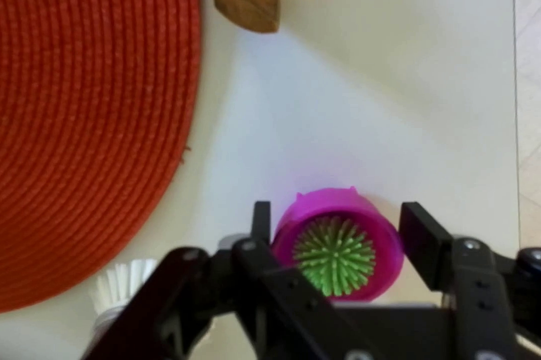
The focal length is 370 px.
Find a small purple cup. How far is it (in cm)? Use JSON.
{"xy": [332, 200], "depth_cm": 17.1}
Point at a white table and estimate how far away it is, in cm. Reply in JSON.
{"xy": [360, 110], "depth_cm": 18.0}
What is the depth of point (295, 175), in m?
0.196
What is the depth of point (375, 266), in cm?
17.8
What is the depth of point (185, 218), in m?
0.210
